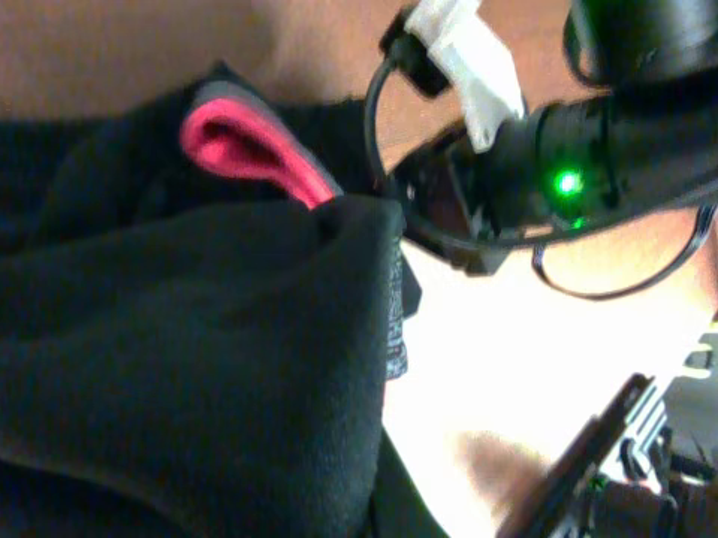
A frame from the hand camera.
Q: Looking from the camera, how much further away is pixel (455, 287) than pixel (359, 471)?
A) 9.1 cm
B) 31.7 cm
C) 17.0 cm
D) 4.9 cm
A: B)
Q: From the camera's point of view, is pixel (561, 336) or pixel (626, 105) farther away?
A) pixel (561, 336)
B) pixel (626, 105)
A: A)
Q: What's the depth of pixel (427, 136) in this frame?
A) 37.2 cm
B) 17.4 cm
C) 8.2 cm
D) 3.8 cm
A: A)
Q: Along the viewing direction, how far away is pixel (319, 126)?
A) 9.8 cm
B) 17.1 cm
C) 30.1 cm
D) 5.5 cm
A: C)
